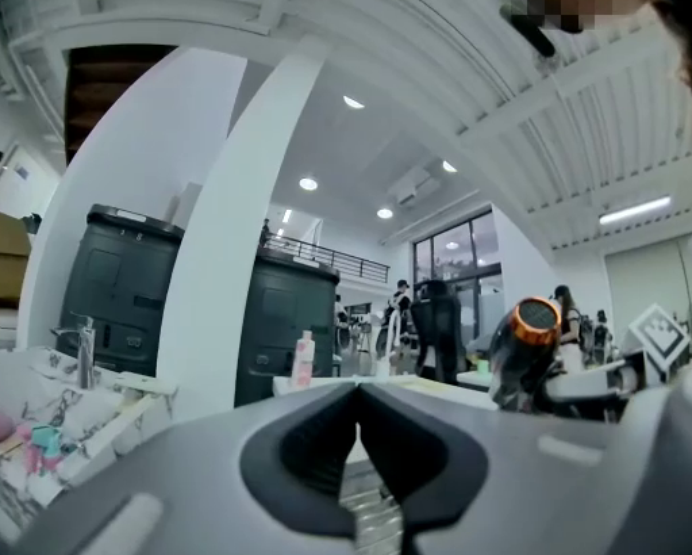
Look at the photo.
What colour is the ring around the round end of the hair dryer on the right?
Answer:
The ring is orange.
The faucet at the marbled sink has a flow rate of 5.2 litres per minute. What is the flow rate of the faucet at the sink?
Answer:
The faucet's flow rate is 5.2 litres per minute.
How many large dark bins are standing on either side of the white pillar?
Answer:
Two bins
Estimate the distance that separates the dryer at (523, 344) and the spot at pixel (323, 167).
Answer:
5.95 m
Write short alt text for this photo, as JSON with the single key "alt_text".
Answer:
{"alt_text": "Wide-angle view over a gripper in a bright white hall with a balcony railing, a marbled sink on the left and people in the background."}
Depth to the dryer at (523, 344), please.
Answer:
0.18 m
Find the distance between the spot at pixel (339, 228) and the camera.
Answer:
7.06 m
